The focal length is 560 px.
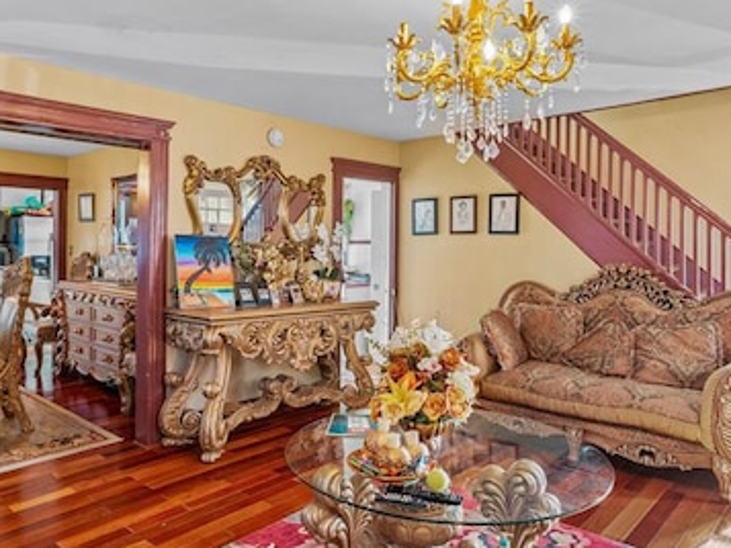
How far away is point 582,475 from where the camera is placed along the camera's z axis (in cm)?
227

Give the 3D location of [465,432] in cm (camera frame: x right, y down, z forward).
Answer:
(46, 74, 272)

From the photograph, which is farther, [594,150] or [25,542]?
[594,150]

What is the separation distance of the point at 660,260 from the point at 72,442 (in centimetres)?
444

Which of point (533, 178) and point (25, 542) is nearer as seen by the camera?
point (25, 542)

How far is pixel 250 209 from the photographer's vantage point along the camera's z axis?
424cm

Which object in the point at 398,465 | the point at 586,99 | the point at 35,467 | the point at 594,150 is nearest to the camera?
the point at 398,465

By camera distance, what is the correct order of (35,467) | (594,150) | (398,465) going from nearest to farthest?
(398,465) < (35,467) < (594,150)

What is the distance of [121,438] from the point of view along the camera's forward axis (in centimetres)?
381

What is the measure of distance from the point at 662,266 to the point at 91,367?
476cm

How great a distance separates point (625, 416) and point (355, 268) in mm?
3629

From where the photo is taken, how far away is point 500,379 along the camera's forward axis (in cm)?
386

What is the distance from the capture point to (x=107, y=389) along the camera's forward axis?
5045mm

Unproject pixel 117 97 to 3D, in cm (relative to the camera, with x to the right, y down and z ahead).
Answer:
(-157, -113, 342)

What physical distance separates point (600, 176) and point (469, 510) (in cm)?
343

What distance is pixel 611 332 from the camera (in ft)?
13.0

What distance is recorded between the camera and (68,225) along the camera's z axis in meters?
6.68

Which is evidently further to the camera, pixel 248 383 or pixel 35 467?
pixel 248 383

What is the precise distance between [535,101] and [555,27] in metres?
1.56

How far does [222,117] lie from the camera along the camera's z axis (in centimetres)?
403

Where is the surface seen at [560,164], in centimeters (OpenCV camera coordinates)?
(162, -93, 475)

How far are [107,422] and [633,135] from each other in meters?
4.94

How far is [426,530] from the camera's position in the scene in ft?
6.86
